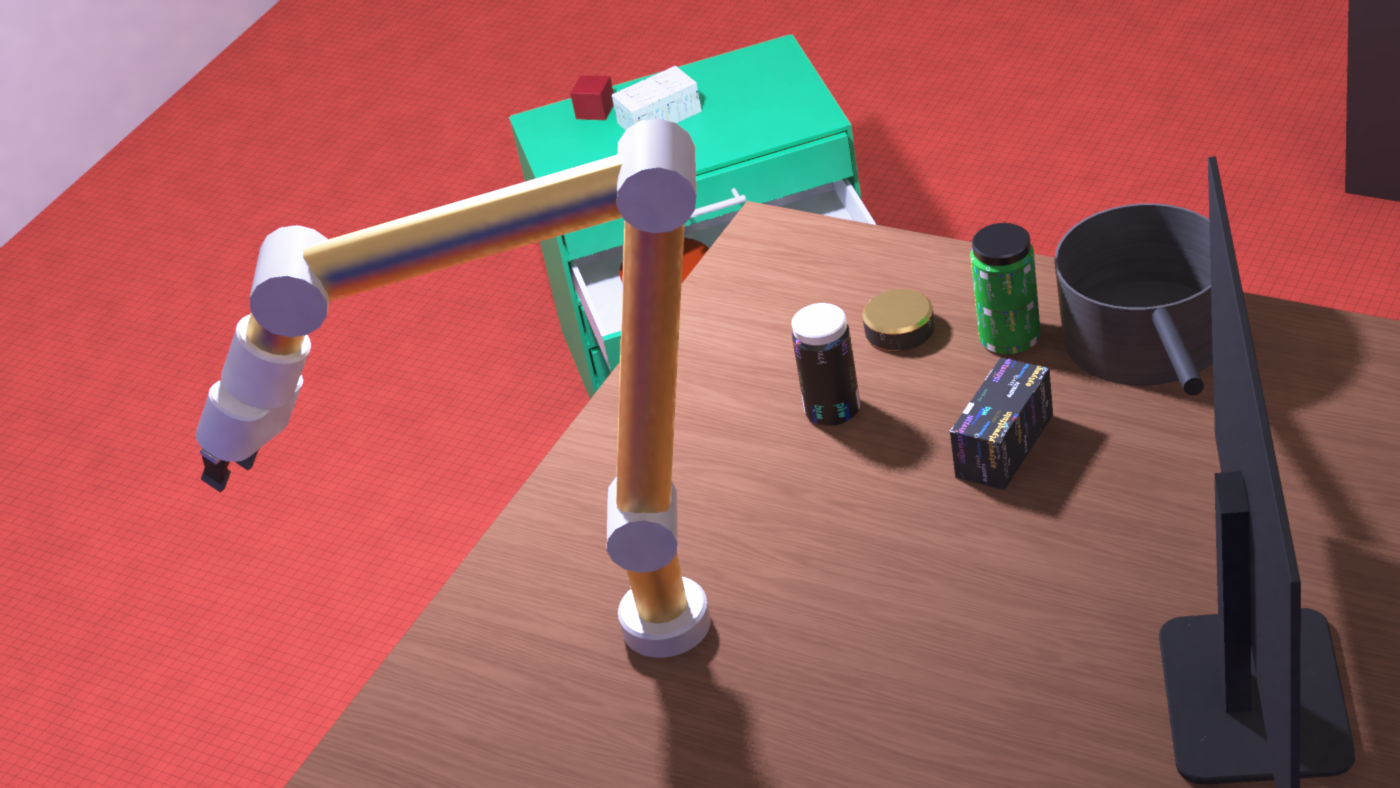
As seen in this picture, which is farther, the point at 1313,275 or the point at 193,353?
the point at 193,353

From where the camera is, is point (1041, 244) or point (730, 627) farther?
point (1041, 244)

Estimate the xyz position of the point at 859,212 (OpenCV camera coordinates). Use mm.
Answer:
(264, -301, 4014)

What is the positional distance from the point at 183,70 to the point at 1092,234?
9.786 feet

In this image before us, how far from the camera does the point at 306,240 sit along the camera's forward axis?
2.304m

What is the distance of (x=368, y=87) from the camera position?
521.7 centimetres

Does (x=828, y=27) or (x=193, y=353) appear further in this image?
(x=828, y=27)

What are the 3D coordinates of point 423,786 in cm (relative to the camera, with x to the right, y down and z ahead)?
(-28.4, 40.3, 249.0)

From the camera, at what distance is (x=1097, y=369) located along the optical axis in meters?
2.805

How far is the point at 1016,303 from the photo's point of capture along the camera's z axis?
281.5cm

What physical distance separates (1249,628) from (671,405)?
1.957 ft

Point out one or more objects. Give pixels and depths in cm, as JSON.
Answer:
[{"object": "box", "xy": [1001, 423], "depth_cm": 267.1}]

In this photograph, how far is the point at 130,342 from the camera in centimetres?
463.7

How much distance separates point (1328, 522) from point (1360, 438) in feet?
0.456

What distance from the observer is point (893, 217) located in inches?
179.66

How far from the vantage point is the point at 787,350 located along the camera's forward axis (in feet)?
9.646

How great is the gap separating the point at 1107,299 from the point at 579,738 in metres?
0.874

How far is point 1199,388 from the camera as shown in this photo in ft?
8.441
